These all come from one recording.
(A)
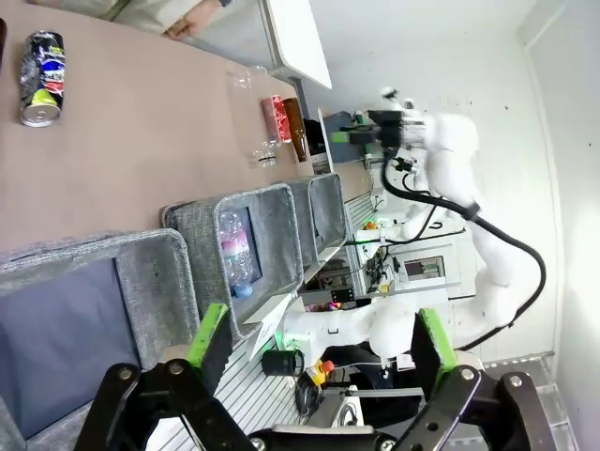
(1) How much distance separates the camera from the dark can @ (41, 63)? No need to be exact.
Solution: Approximately 26 cm.
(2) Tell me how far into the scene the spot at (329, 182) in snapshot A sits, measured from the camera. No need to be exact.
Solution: Approximately 110 cm.
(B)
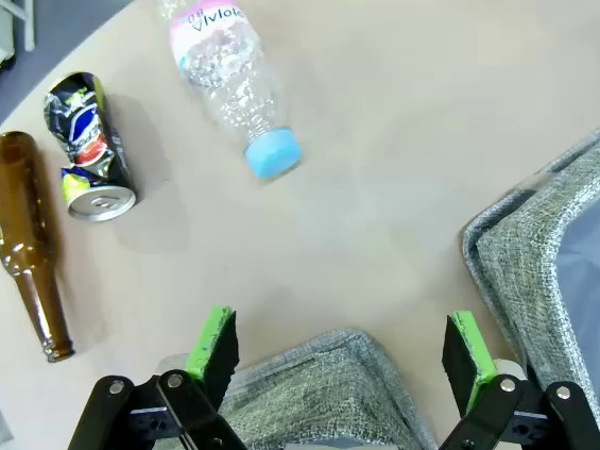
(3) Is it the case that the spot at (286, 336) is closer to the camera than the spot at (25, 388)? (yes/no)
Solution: Yes.
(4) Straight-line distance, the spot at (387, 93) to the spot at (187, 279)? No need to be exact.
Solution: Approximately 18 cm.
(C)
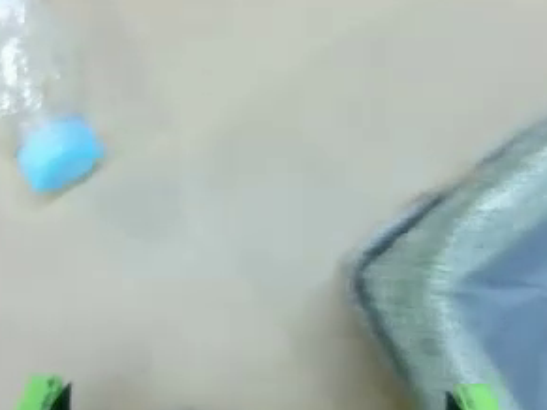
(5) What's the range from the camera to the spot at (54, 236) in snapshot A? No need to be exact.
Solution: Approximately 31 cm.
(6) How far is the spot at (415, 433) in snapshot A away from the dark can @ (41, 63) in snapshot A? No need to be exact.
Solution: Approximately 46 cm.
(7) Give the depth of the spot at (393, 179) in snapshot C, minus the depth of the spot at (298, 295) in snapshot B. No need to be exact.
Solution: 4 cm.
